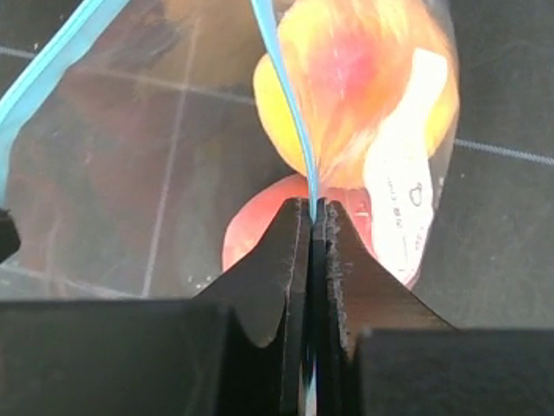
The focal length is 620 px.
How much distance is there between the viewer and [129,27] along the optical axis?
0.299 meters

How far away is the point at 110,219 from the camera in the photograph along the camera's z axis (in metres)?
0.317

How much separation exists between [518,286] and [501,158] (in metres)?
0.061

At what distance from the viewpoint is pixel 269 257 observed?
10.4cm

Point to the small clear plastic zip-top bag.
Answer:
(117, 114)

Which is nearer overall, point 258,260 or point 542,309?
point 258,260

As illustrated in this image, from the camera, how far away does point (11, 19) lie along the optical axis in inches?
12.18

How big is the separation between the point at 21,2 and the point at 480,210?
0.248 meters

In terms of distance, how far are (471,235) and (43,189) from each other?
0.214 m

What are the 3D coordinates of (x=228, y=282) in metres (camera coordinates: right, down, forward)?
(-0.007, 0.011, 0.096)

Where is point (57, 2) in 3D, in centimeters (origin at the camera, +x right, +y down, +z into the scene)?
(-10.9, -10.2, 30.5)

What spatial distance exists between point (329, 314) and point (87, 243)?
0.850 feet

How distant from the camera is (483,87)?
27.8 cm

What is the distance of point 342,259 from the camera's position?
0.104 m

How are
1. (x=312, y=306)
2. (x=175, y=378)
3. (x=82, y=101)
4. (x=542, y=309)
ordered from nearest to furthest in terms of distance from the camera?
(x=175, y=378), (x=312, y=306), (x=542, y=309), (x=82, y=101)

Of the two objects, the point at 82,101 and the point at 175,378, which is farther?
the point at 82,101

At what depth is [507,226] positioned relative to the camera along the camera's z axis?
0.937 ft

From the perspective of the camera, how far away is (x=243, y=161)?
0.989 ft
